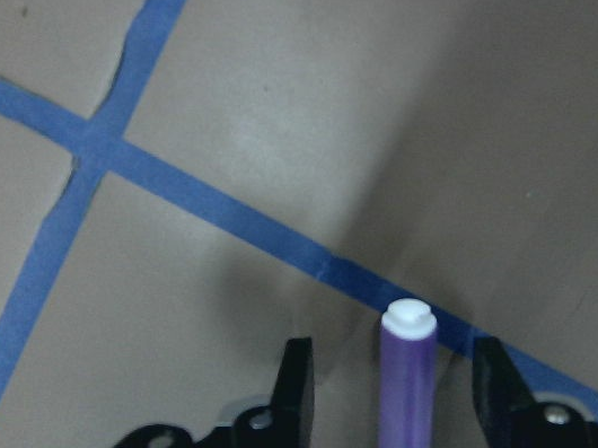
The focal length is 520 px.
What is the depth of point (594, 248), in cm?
15.0
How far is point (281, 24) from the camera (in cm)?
13.6
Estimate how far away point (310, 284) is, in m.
0.153
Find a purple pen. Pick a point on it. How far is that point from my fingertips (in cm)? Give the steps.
Where the fingertips would meet: at (392, 366), depth ≈ 16.0 cm
Purple pen: at (407, 321), depth ≈ 14.5 cm
Ahead = object depth - fingertip depth = 14.5 - 16.0 = -1.5 cm
Right of the fingertips ≈ 0.3 cm
Down from the fingertips ≈ -1.8 cm
Total distance = √(ahead² + right² + down²) = √((-1.5)² + 0.3² + (-1.8)²) = 2.4 cm
